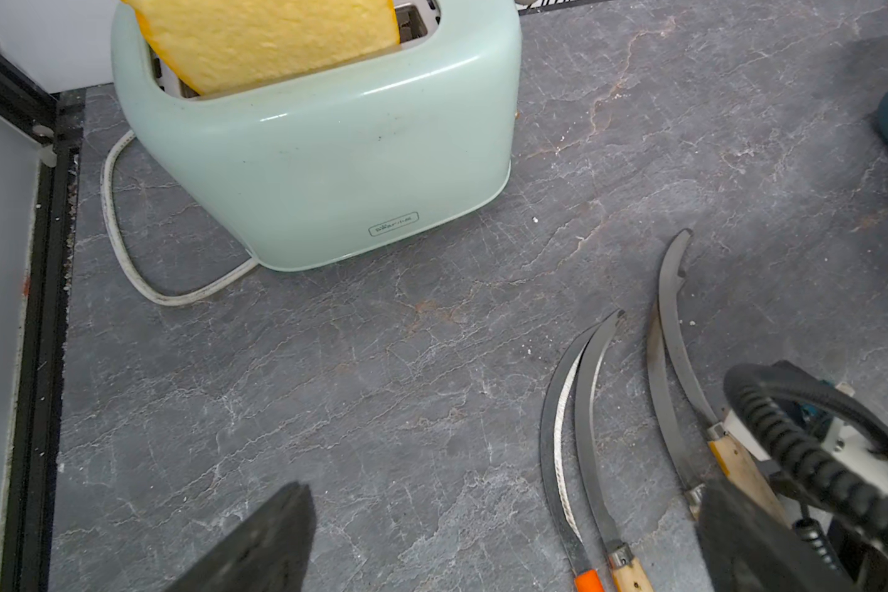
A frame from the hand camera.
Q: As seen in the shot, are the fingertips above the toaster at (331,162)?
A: no
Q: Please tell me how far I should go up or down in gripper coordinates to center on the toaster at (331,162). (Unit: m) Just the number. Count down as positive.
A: -0.024
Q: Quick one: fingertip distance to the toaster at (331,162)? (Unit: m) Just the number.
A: 0.207
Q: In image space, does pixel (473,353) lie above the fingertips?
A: yes
